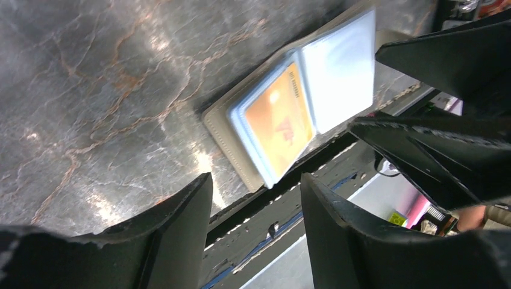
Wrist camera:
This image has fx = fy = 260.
the orange-gold credit card L/R of the gripper ... right
fingers to the orange-gold credit card forward along the gripper's axis ... 0.06m
